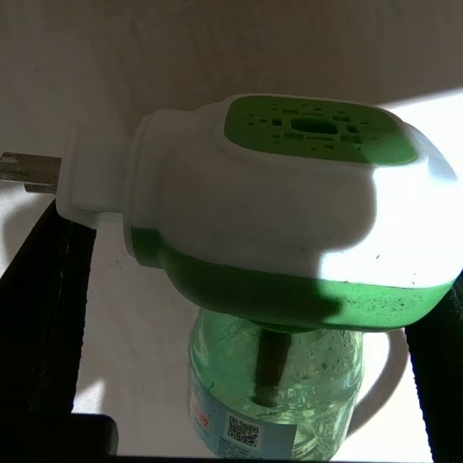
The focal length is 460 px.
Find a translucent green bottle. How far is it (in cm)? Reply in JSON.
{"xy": [275, 380], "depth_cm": 11.2}
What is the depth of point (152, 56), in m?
0.17
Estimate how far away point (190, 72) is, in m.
0.17
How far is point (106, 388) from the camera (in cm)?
18.7
